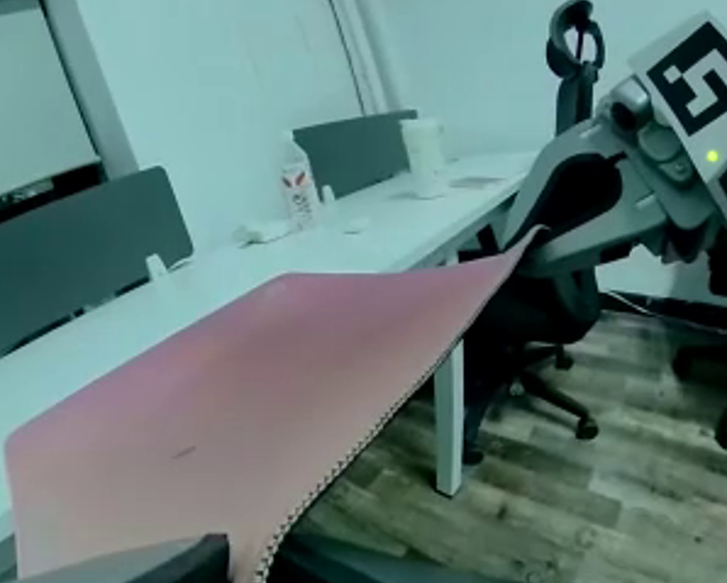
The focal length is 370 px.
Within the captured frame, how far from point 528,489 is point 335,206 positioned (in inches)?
38.00

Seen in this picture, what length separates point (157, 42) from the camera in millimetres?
822

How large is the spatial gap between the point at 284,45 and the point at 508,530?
1.636 m

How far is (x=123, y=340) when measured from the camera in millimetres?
450

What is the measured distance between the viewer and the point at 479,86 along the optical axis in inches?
61.76

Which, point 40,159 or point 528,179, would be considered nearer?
point 528,179

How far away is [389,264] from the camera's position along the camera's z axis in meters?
0.525

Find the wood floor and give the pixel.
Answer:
[628,472]

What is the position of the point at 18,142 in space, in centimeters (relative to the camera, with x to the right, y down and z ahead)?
(-85.4, -45.1, 67.8)

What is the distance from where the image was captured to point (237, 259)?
0.747m

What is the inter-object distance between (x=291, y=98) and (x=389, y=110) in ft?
1.775

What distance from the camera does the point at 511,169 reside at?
3.686ft

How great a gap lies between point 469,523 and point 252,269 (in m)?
0.842

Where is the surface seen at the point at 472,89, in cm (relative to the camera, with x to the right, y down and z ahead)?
(49.4, -85.9, 158.5)

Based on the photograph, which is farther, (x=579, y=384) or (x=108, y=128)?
(x=579, y=384)

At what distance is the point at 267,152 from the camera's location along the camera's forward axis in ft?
3.767

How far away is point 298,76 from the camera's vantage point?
126.9 centimetres
